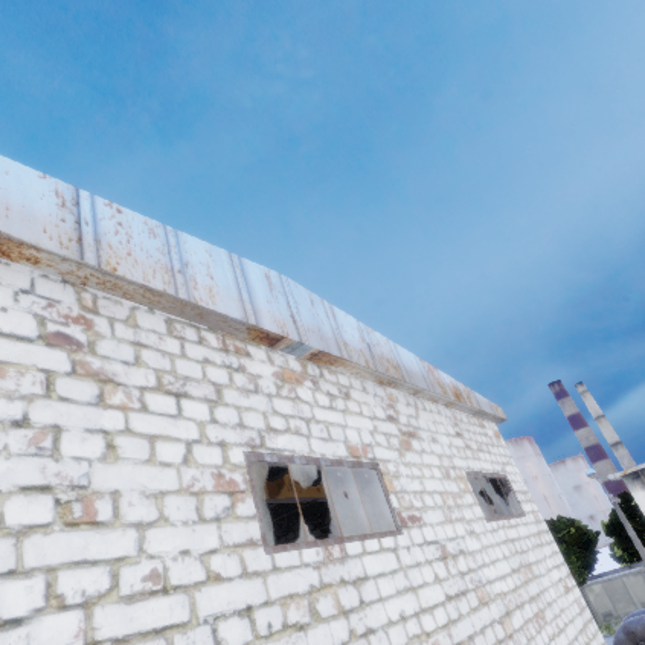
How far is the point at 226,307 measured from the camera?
18.9 ft

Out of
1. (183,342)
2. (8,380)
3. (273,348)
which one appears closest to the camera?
(8,380)

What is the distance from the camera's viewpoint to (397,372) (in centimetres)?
912

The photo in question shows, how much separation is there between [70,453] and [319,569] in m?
2.87

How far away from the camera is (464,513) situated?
8.89 metres

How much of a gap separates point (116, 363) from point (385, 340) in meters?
5.99

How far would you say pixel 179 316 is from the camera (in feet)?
17.8

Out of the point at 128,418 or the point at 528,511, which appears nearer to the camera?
the point at 128,418

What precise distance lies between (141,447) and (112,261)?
70.7 inches

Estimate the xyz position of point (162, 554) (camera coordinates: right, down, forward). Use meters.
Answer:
(-1.26, 1.83, 3.75)

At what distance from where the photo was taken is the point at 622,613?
144ft

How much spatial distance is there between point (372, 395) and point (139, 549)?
5.36 metres

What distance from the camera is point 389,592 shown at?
5823mm

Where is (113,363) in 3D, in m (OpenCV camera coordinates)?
(-1.91, 0.39, 4.37)

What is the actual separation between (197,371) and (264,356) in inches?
53.0

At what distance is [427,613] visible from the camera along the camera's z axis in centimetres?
622

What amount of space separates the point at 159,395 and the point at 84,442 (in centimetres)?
95

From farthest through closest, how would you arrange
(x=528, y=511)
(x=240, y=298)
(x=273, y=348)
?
1. (x=528, y=511)
2. (x=273, y=348)
3. (x=240, y=298)

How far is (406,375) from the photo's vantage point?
30.9 ft

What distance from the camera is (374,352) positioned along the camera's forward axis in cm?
874

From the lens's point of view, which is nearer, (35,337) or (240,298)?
(35,337)

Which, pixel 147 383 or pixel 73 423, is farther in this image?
pixel 147 383

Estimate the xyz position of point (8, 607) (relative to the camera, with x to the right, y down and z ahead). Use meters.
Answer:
(-1.86, 1.70, 2.79)
